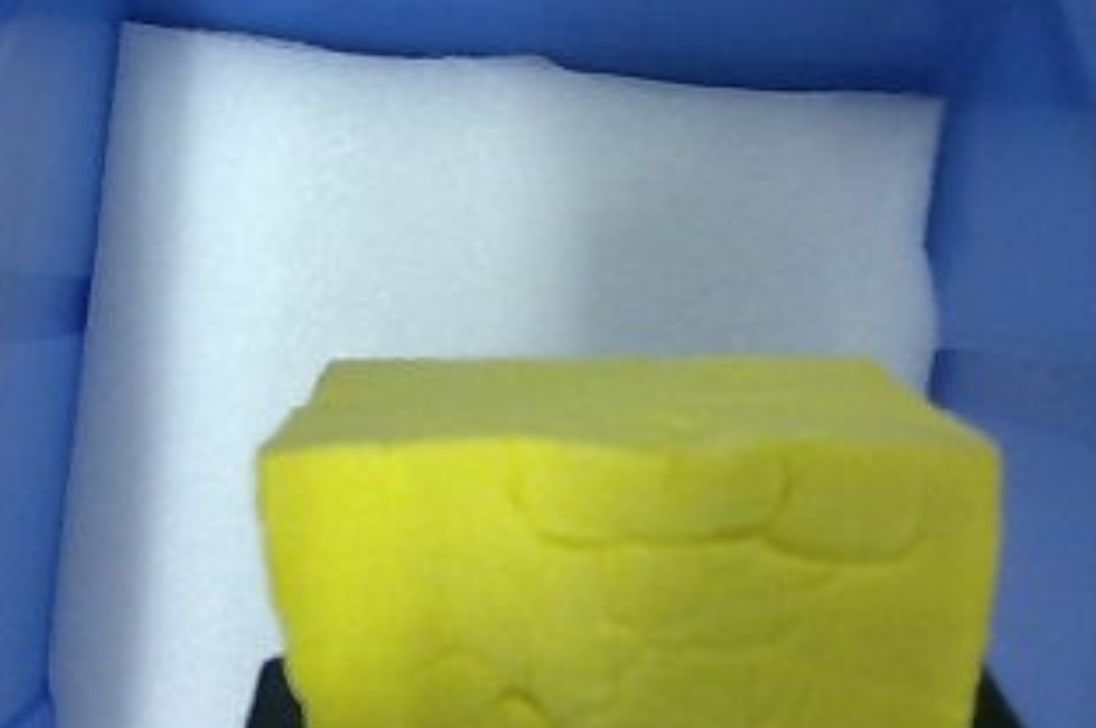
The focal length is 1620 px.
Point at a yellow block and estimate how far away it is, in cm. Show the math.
Position in the image: (639, 614)
Opposite edges: (288, 677), (982, 677)
Size in pixels = 982 - 288 = 694 px
Real size ≈ 5.8 cm
Distance = focal length × real size / size in pixels = 1620 × 5.8 / 694 = 13.5 cm
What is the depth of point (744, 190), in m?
0.33
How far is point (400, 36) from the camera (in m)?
0.33
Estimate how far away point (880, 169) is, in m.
0.33
